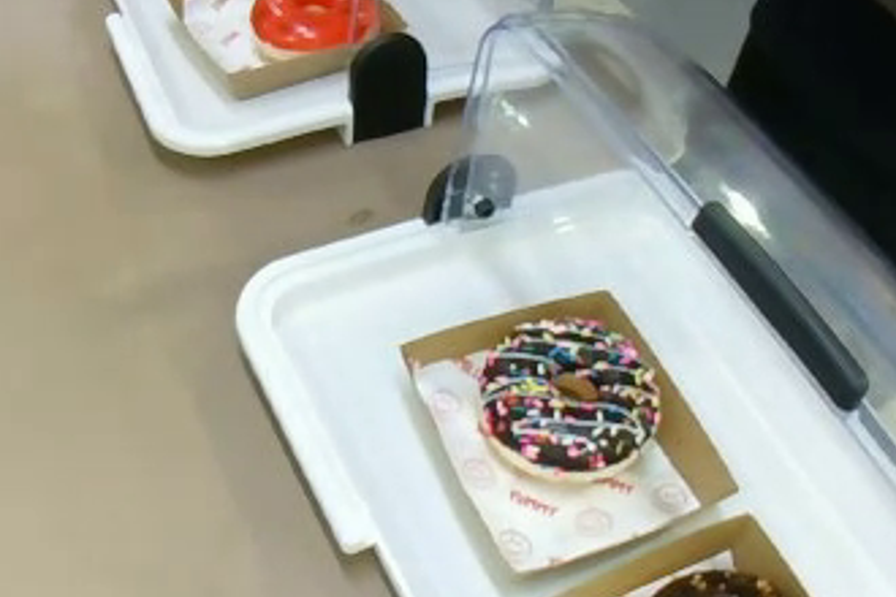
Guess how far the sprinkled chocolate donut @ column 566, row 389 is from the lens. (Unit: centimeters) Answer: 49.6 centimeters
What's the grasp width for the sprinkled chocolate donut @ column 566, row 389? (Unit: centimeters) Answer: 9.1 centimeters
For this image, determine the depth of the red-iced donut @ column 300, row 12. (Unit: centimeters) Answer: 66.4 centimeters
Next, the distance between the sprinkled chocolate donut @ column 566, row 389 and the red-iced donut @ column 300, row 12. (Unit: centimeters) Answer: 36.7 centimeters
